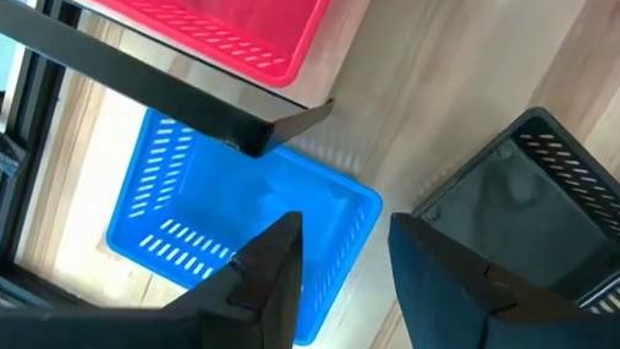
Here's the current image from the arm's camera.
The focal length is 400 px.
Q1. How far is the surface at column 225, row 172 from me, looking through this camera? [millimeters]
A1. 304 millimeters from the camera.

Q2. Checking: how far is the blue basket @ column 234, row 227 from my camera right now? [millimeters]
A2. Depth: 313 millimeters.

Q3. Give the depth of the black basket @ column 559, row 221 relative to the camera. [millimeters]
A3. It's roughly 268 millimeters from the lens.

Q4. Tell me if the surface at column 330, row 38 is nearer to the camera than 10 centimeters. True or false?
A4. false

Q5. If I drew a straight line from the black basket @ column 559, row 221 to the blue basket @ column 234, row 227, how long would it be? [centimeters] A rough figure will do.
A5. I get 24 centimeters.

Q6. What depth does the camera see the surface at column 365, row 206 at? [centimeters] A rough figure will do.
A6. It's 26 centimeters away.

